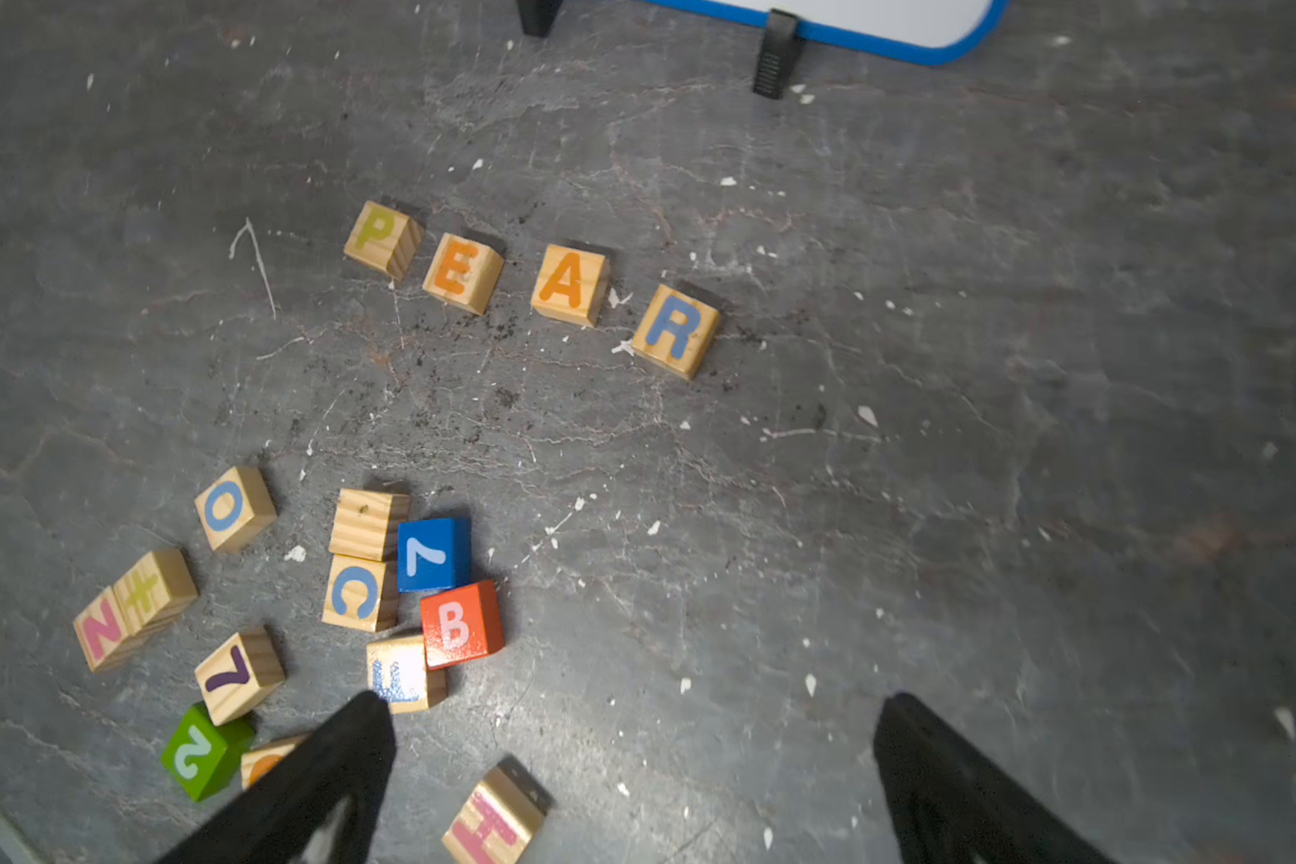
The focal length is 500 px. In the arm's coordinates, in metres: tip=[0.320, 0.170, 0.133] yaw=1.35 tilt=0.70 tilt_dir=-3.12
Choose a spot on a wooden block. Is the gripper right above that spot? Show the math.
Wooden block: pixel (237, 509)
Going straight down, the gripper lands at: (702, 620)
Offset right in the image ~ -0.234 m
Offset up in the image ~ 0.044 m
Image right, in the arm's axes = (cos(yaw), sin(yaw)) = (cos(1.35), sin(1.35)) = (0.219, 0.976)
Image up, in the arm's axes = (-sin(yaw), cos(yaw)) = (-0.976, 0.219)
Move = offset right * image right + offset up * image up = -0.234 * (0.219, 0.976) + 0.044 * (-0.976, 0.219) = (-0.094, -0.219) m
New position = tip + move = (0.320, 0.170) + (-0.094, -0.219) = (0.226, -0.049) m
Length of the move = sqrt((-0.094)**2 + (-0.219)**2) = 0.238 m
Lined up (within 0.02 m)? 0.238 >= 0.02, so no
